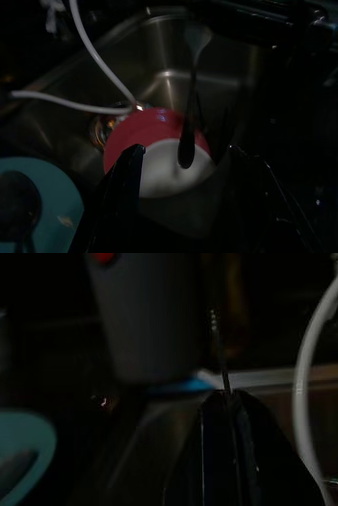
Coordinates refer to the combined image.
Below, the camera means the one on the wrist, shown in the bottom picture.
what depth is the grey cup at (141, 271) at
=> 40.5 centimetres
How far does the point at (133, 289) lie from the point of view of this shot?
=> 41.0 centimetres
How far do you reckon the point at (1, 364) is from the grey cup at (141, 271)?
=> 27.4 centimetres
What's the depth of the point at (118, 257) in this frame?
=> 40.0 centimetres
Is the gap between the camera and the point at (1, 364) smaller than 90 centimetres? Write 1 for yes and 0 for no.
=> 1
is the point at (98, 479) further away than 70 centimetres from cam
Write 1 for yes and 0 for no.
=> 0
